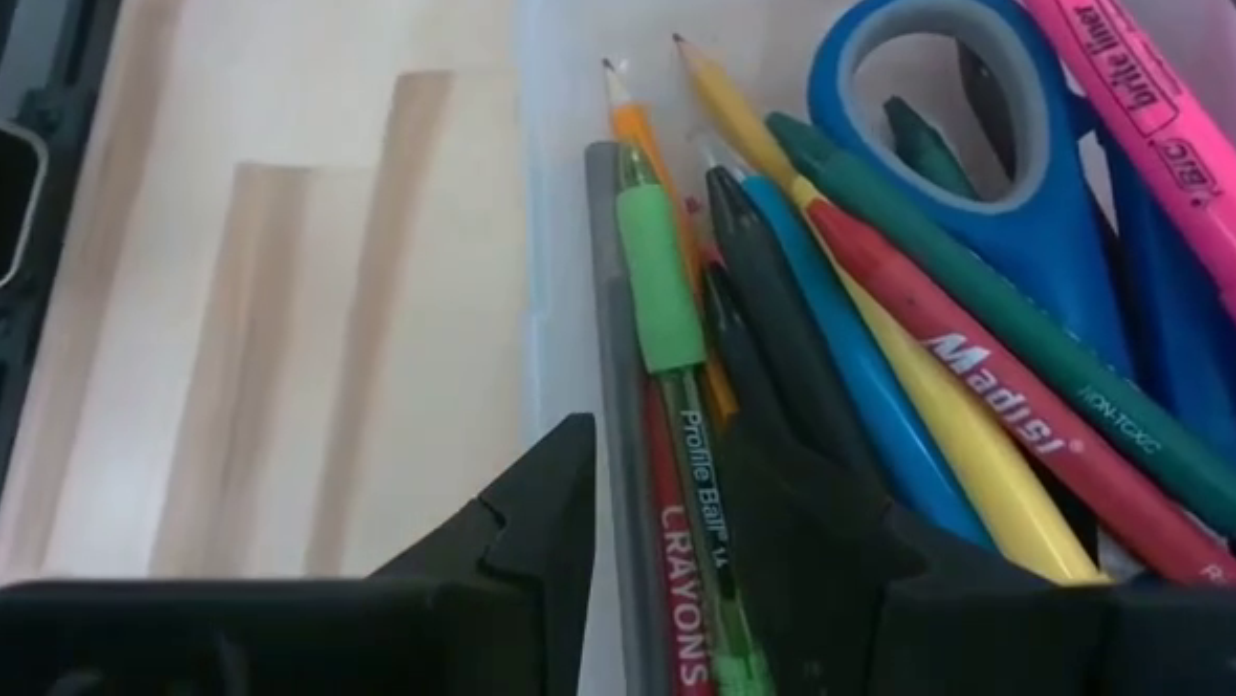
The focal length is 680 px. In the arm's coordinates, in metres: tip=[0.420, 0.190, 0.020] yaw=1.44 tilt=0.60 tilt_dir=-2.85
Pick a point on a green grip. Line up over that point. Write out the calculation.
Green grip: pixel (660, 256)
Going straight down, the gripper lands at: (668, 442)
Offset right in the picture: about 0.000 m
Offset up in the picture: about 0.032 m
Picture right, in the arm's axes = (cos(yaw), sin(yaw)) = (cos(1.44), sin(1.44)) = (0.130, 0.991)
Picture up, in the arm's axes = (-sin(yaw), cos(yaw)) = (-0.991, 0.130)
Move = offset right * picture right + offset up * picture up = 0.000 * (0.130, 0.991) + 0.032 * (-0.991, 0.130) = (-0.032, 0.004) m
Goal = tip + move = (0.420, 0.190) + (-0.032, 0.004) = (0.388, 0.194) m
Distance to move = sqrt((-0.032)^2 + 0.004^2) = 0.032 m
Lined up already (within 0.02 m)? 0.032 >= 0.02, so no
